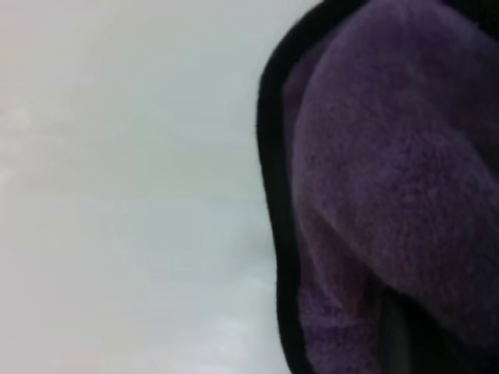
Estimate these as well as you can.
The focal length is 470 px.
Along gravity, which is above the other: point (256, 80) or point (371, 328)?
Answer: Point (371, 328).
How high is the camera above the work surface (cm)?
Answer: Approximately 15.7cm.
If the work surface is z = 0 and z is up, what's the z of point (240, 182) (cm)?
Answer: Approximately 0.0cm.
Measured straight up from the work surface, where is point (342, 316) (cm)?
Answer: Approximately 2.9cm.
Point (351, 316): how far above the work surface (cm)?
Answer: Approximately 3.0cm.
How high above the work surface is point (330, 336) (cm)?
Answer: Approximately 2.9cm.
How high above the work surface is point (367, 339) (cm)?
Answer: Approximately 3.2cm.
